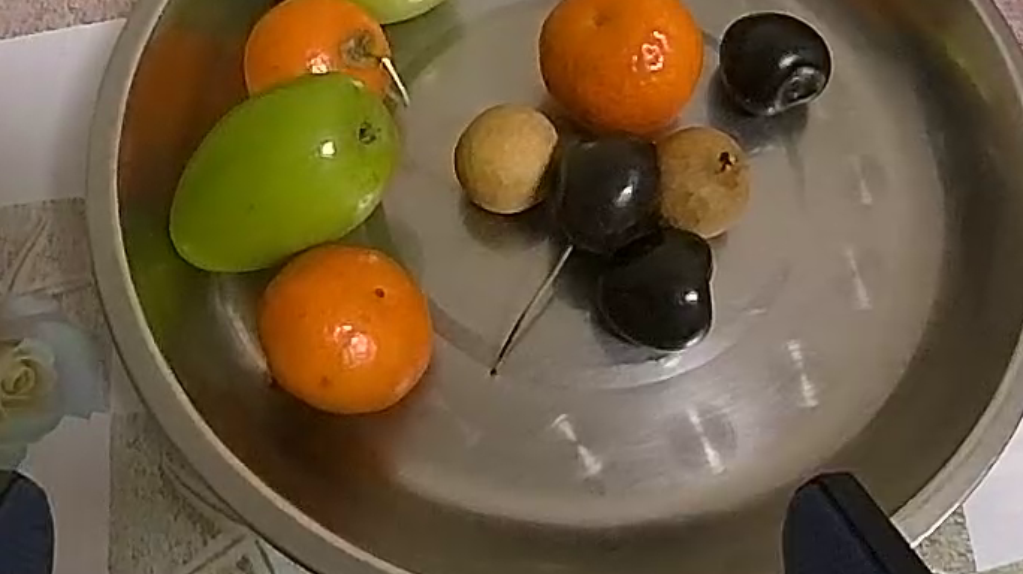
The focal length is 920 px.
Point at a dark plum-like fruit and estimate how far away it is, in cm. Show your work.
Location: (603, 211)
Endpoints: (605, 138), (605, 253)
Size in pixels = 253 - 138 = 115 px
Physical size ≈ 2.5 cm
Depth = focal length · physical size / size in pixels = 920 · 2.5 / 115 = 20.0 cm
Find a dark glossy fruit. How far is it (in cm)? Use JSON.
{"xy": [769, 63], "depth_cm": 21.5}
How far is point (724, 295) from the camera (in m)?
0.208
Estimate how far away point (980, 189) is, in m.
0.199
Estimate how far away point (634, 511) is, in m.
0.187
